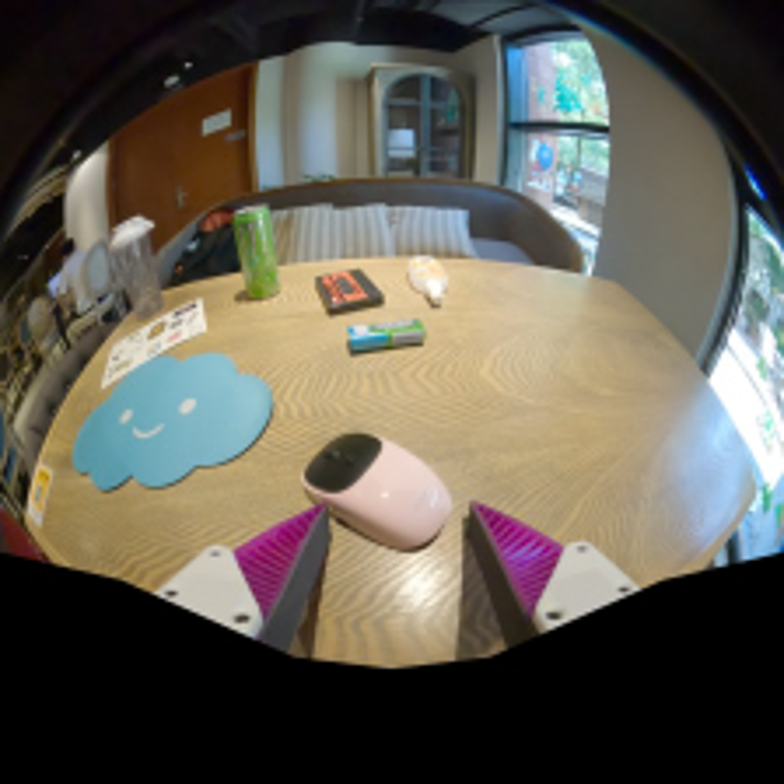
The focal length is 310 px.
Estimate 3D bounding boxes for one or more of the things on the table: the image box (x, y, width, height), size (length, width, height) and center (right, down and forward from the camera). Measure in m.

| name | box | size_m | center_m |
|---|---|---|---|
| pink computer mouse | [301, 434, 151, 116] | [0.094, 0.058, 0.033] | [-0.010, 0.067, 0.197] |

